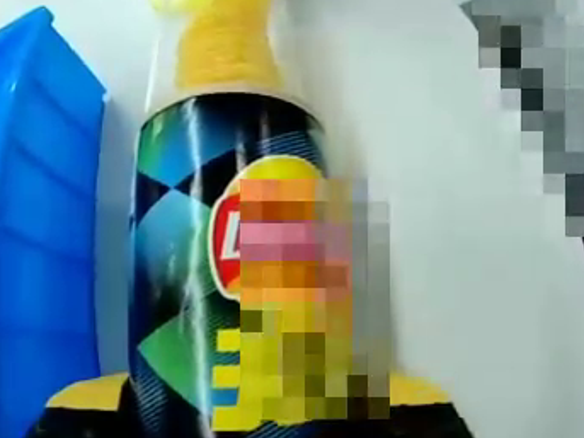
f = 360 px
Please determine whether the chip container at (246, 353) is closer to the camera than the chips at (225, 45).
Yes.
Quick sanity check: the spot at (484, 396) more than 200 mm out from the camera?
No.
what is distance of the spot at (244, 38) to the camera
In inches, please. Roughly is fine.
5 in.
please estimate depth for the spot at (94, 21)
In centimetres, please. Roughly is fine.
22 cm.
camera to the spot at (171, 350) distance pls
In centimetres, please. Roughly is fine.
7 cm.
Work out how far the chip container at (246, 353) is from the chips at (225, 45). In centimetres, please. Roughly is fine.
10 cm.
